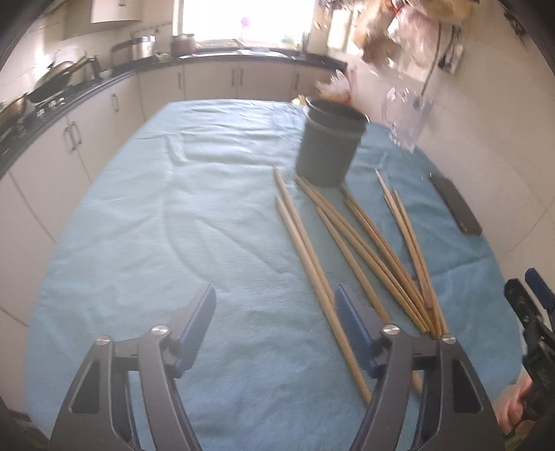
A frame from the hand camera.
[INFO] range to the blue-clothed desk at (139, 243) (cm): 18
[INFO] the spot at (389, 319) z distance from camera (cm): 17
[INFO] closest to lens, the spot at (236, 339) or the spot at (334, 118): spot at (236, 339)
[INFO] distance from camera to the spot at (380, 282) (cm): 19
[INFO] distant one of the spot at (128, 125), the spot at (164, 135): spot at (128, 125)
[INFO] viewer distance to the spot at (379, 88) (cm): 78
